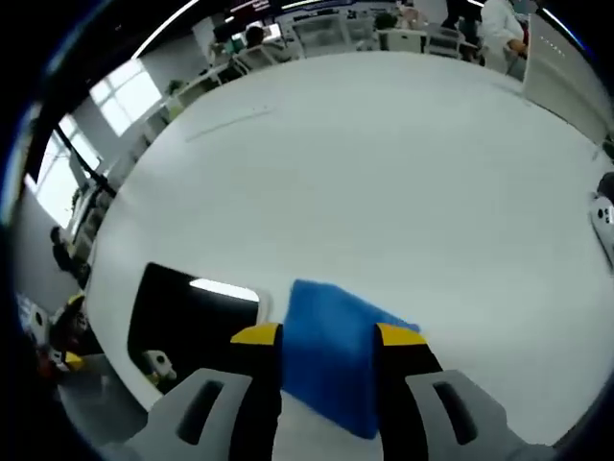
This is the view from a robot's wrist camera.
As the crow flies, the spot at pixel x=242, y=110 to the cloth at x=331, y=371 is 55.8 cm.
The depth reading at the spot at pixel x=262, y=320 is 15.8 cm.
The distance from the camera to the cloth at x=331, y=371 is 11.7 cm.
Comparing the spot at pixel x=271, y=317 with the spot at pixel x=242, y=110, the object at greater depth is the spot at pixel x=242, y=110.
